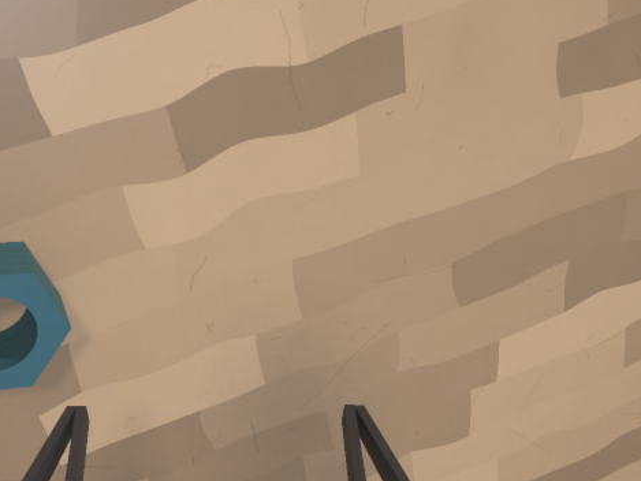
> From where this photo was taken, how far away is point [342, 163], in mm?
Maybe 180 mm.
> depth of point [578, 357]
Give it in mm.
Around 246 mm.
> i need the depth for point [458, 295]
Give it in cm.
Point [458, 295] sits about 21.4 cm away.
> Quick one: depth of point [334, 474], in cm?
Looks like 22.5 cm.
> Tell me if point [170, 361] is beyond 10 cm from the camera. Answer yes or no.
yes
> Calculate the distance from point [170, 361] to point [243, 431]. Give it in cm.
Looks like 3.2 cm.
